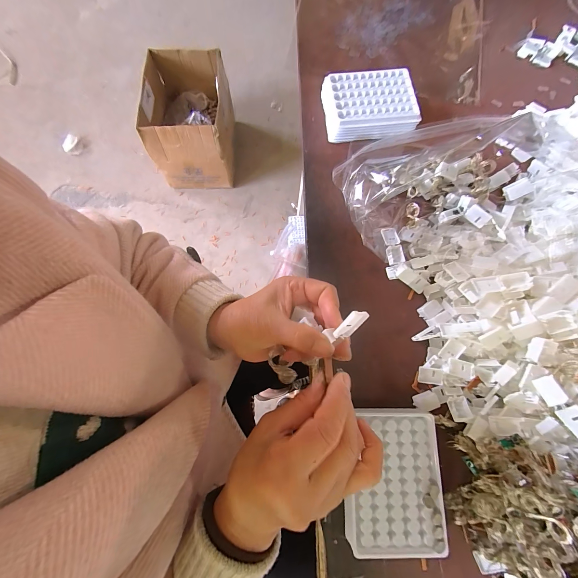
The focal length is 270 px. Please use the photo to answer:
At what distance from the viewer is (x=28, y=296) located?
180 millimetres

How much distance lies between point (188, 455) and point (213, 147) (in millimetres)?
1015

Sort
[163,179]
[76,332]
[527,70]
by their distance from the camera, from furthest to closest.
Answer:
[163,179]
[527,70]
[76,332]

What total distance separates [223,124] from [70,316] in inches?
44.27

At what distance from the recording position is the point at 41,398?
156 mm

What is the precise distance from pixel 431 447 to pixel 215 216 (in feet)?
3.663

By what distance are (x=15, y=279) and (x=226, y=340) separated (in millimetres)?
151

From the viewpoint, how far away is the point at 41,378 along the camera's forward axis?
0.515ft

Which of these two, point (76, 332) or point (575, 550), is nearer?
point (76, 332)

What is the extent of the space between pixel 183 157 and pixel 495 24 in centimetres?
92.7

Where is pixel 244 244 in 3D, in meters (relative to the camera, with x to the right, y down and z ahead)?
(-0.185, -0.185, 1.137)

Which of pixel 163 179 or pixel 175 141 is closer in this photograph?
pixel 175 141

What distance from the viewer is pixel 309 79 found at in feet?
1.479

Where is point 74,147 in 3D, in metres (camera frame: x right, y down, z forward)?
(-0.958, -0.633, 1.208)

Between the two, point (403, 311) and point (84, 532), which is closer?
point (84, 532)

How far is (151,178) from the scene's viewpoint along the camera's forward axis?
4.187 feet

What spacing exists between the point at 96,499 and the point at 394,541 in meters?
0.278

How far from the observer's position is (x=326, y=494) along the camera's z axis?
0.166 metres

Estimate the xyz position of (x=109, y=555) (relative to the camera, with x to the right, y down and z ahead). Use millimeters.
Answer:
(-101, 149, 152)

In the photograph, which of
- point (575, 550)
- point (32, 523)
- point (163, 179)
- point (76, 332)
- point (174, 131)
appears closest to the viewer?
point (32, 523)

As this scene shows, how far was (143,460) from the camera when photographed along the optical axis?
178 mm

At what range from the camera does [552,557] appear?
0.236m

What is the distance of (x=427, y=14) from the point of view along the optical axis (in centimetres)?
48.7
